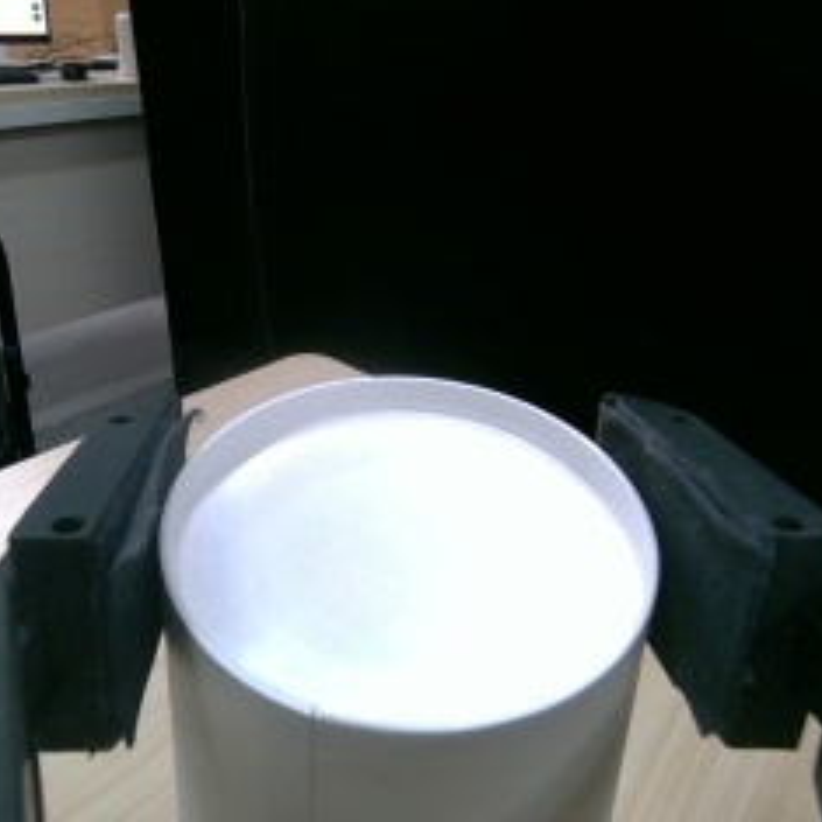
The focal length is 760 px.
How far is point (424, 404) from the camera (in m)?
0.105
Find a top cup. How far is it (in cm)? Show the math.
Location: (400, 575)
Edge pixels: (169, 598), (655, 598)
Size in pixels = 655 - 169 = 486 px
Real size ≈ 4.9 cm
Depth = focal length × real size / size in pixels = 760 × 4.9 / 486 = 7.7 cm
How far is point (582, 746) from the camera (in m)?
0.071
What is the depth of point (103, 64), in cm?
163.4
